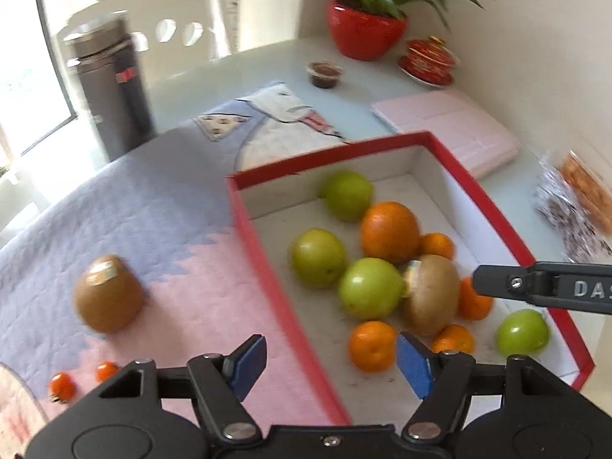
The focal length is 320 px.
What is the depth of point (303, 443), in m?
0.06
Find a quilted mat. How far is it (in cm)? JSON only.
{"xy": [153, 221], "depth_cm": 27.4}
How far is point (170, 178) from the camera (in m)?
0.30
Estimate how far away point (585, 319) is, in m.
0.34
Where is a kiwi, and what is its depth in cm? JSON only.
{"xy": [432, 293], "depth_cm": 23.9}
